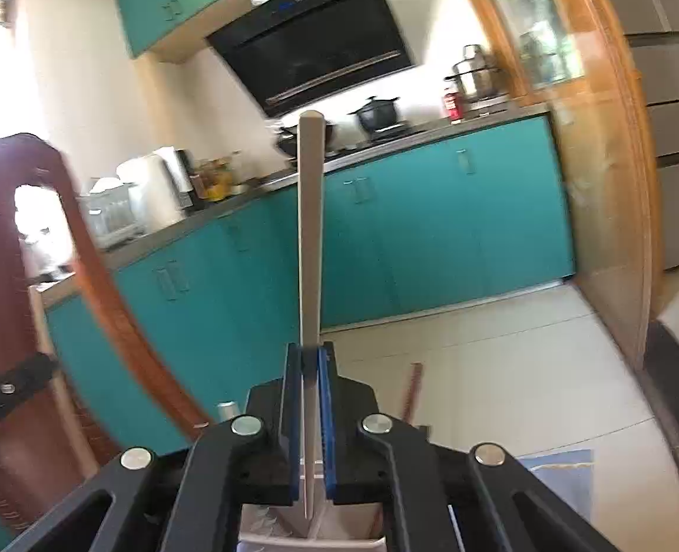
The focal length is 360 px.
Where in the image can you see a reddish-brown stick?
(413,390)

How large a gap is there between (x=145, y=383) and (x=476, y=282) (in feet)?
4.722

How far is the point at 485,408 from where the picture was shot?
1.022m

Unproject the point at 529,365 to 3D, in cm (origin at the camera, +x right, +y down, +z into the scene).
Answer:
(66.4, 31.2, 111.1)

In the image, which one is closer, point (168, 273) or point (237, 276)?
point (168, 273)

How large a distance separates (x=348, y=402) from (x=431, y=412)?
1123 mm

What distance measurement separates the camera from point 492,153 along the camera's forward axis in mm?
1310

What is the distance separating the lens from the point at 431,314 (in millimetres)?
1660

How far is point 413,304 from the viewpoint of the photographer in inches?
65.33

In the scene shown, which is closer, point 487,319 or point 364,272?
point 487,319

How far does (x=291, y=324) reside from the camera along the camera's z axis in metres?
1.603

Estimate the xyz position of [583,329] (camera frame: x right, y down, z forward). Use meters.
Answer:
(0.924, 0.209, 1.134)

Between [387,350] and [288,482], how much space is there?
1.494 metres

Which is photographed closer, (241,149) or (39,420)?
(39,420)

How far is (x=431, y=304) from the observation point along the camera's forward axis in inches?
64.46

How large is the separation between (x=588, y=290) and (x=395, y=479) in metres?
1.569

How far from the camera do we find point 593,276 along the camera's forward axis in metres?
1.191

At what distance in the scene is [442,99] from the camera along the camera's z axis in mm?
1715

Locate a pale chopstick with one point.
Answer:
[310,222]

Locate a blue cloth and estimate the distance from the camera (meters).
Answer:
(562, 473), 0.321 meters
